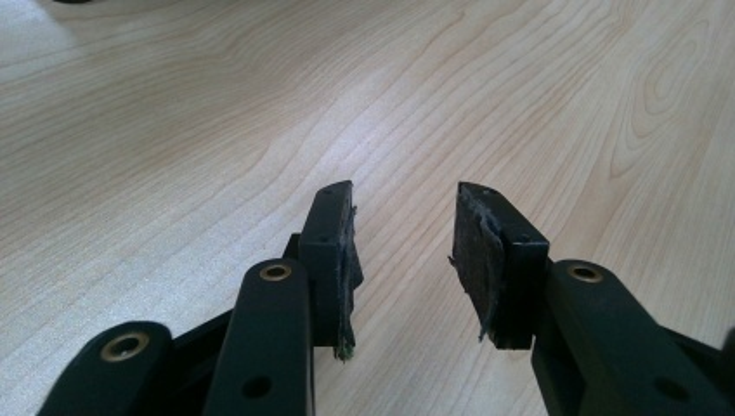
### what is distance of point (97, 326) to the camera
4.5 in

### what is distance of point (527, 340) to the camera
3.2 in

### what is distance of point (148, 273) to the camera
4.9 in

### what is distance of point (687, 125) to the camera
10.1 in

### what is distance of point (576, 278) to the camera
2.7 in

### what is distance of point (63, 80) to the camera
5.5 in

